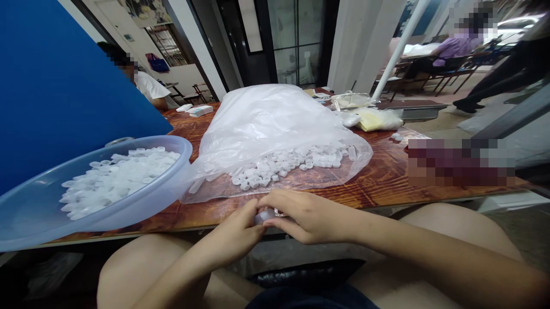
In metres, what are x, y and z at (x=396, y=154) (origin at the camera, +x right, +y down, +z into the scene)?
(0.344, -0.006, 0.376)

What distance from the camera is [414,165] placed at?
0.39 meters

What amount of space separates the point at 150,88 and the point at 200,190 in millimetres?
1307

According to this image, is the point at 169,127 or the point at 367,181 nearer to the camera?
the point at 367,181

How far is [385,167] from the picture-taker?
1.115ft

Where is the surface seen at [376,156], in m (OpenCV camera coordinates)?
(0.290, 0.001, 0.379)

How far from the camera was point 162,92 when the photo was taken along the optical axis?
3.595 feet

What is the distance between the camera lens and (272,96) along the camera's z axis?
2.060 feet

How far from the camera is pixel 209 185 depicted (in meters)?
0.36

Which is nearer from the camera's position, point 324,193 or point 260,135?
point 324,193

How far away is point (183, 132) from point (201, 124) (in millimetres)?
112

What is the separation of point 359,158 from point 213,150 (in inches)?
14.39

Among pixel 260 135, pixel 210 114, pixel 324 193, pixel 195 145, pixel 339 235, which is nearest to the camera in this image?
pixel 339 235

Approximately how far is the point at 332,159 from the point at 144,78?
1466 mm

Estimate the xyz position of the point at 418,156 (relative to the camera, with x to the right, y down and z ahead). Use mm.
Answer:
(407, 0, 379)

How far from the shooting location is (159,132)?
0.65m

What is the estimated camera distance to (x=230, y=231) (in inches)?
7.12

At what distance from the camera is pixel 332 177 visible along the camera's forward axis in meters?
0.33

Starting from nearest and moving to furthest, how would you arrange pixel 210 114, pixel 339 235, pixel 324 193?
1. pixel 339 235
2. pixel 324 193
3. pixel 210 114

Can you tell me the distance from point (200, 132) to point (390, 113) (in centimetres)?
79.8

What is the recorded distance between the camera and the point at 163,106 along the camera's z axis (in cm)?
114.5

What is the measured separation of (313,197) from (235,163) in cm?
17.7

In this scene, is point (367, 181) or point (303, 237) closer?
point (303, 237)
